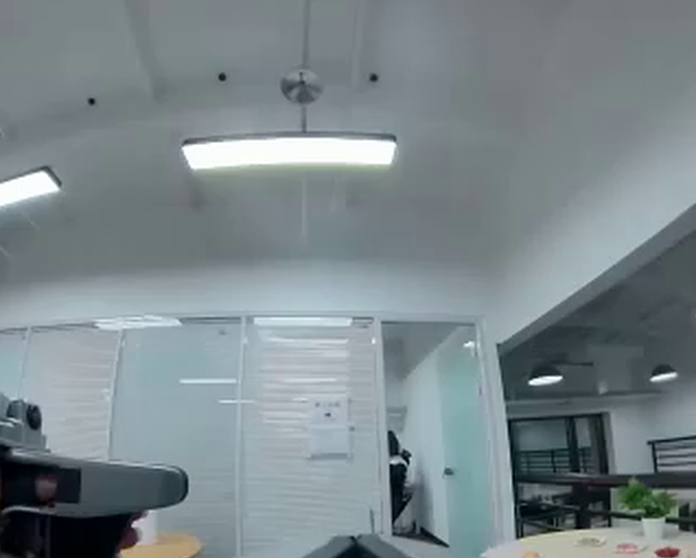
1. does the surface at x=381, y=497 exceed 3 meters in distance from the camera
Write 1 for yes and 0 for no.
0
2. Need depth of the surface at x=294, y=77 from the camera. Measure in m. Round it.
1.9
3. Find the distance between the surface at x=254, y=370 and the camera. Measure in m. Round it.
2.5
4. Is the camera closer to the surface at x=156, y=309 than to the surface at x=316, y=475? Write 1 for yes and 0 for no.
0
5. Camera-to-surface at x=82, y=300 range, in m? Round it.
2.7
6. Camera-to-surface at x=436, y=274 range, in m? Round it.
3.1
